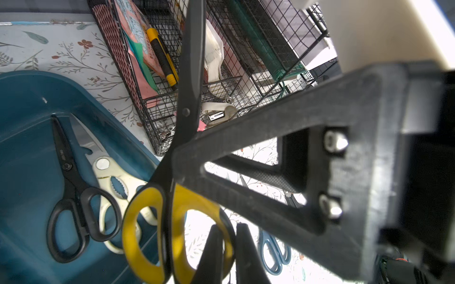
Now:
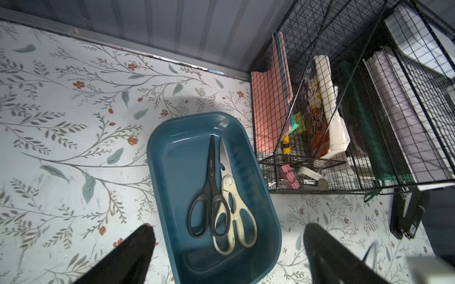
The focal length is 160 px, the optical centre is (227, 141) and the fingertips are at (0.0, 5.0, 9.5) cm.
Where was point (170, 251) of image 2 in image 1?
out of view
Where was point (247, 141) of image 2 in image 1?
[94, 103]
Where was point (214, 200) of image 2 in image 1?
[84, 198]
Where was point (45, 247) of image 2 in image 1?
out of view
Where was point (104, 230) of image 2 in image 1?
out of view
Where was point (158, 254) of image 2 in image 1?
out of view
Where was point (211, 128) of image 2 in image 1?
[40, 105]
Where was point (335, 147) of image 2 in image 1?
[209, 57]
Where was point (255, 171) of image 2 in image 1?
[127, 137]
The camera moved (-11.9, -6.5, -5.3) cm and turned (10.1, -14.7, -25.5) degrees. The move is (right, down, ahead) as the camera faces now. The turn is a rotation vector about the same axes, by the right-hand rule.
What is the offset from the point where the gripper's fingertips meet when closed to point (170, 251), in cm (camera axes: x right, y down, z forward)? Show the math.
Same point in image 1: out of view, so can't triangulate
Depth ≈ 19.5 cm
Right of the camera ≈ -7.0 cm
Down from the camera ≈ 12.6 cm
From the fingertips = (right, down, depth) - fingertips = (-7.0, 12.6, 19.5) - (0.0, 5.0, 9.5) = (-7.0, 7.6, 10.0) cm
Would closing now pinch that exact spot? no
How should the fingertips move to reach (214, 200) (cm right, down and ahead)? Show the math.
Same point in image 1: (84, 198)
Lens distortion: small
With the camera's turn undone = (84, 198) rotated by (-10.1, 14.7, 25.5) degrees = (127, 166)
Parallax in x = 127 - 214 = -87 px
Pixels from centre = 127 - 227 = -100 px
Depth = (focal length · move right - pixels from centre · move ahead) / parallax = (160 · (-11.9) - (-100) · (-5.3)) / (-87) = (-1904 - 530) / (-87) = -2434 / (-87) = 28.0 cm
Right of the camera ≈ -2.2 cm
Down from the camera ≈ 9.6 cm
From the fingertips = (right, down, depth) - fingertips = (-2.2, 9.6, 28.0) - (0.0, 5.0, 9.5) = (-2.2, 4.6, 18.5) cm
Would closing now pinch that exact spot? no
